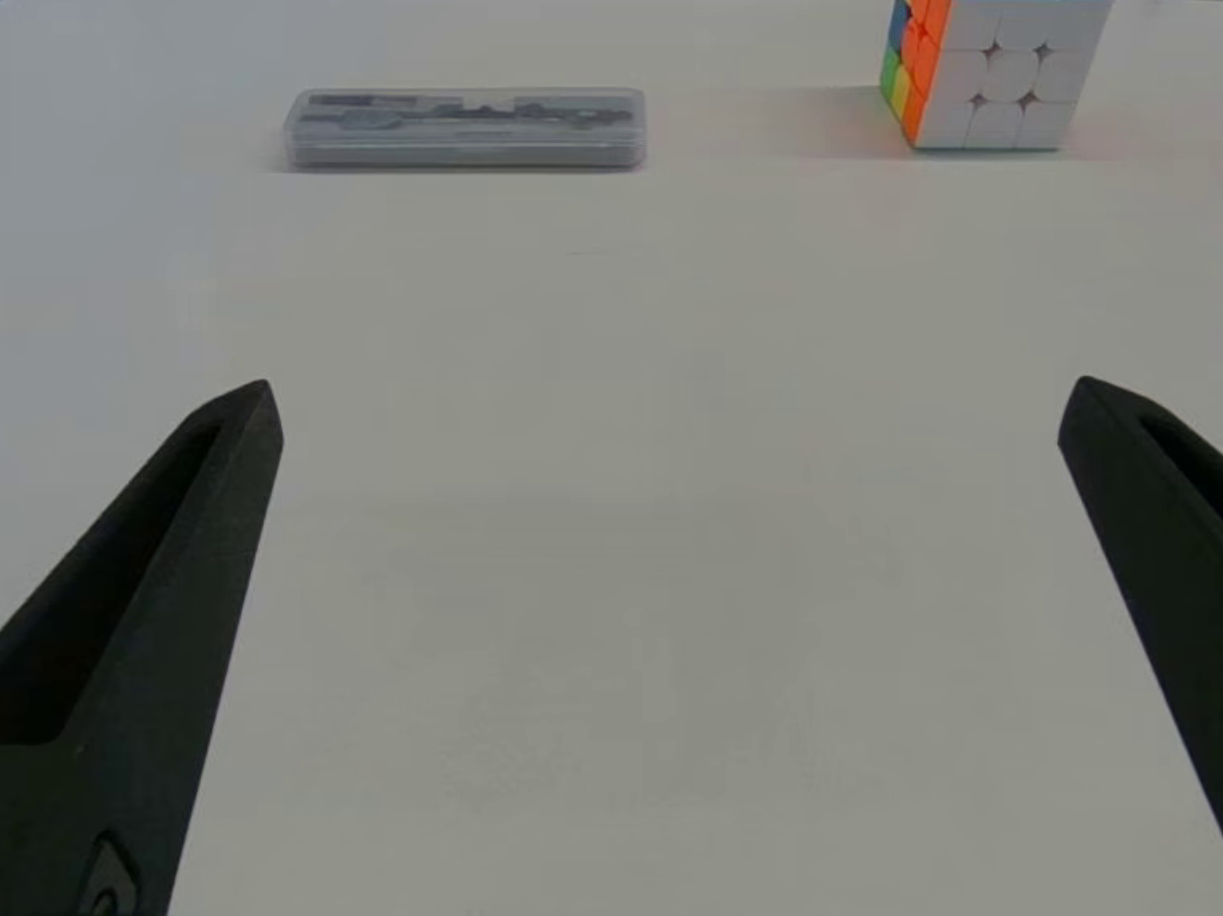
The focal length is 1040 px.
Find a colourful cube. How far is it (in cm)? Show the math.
Pixel: (1002, 8)
Edge pixels: (886, 43), (1098, 43)
Span in the image = 1098 - 886 = 212 px
Real span ≈ 7.3 cm
Depth = focal length * real span / span in the image = 1040 * 7.3 / 212 = 35.8 cm
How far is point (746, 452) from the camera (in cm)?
25.6
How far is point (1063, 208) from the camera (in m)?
0.344
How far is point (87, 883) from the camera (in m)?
0.070
